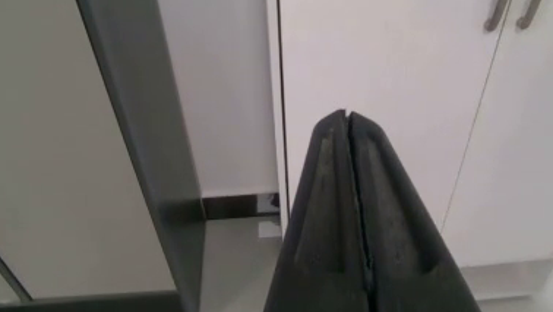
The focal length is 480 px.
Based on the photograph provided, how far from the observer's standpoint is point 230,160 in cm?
95.2

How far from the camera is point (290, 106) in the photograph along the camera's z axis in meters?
0.520

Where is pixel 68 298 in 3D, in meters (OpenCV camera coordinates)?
(-0.324, 0.221, 0.779)

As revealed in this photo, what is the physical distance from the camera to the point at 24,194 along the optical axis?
0.605 m

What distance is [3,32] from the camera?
1.484 ft

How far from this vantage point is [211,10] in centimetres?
72.7

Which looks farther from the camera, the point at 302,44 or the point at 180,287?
the point at 180,287

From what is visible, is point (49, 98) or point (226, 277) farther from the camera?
point (226, 277)

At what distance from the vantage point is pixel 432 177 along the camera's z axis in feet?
2.068

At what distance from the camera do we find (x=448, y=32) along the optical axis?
47.2cm

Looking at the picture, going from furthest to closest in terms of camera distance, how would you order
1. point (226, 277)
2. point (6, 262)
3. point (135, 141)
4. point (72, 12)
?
point (226, 277) → point (6, 262) → point (135, 141) → point (72, 12)

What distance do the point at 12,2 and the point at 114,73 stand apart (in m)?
0.105

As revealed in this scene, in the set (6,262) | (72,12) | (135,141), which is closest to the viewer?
(72,12)

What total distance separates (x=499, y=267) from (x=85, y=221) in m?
0.698

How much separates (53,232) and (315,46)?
43.3cm

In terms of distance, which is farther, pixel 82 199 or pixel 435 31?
pixel 82 199

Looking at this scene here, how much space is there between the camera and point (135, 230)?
0.660 metres

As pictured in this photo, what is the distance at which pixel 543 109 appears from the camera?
21.80 inches

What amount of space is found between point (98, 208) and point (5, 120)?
15.8 centimetres

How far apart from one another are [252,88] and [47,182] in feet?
1.186

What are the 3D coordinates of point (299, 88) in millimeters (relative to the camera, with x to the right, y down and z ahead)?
(23, -70, 505)

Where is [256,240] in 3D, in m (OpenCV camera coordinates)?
(-0.041, 0.174, 1.004)

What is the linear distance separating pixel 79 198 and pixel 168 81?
0.781 ft
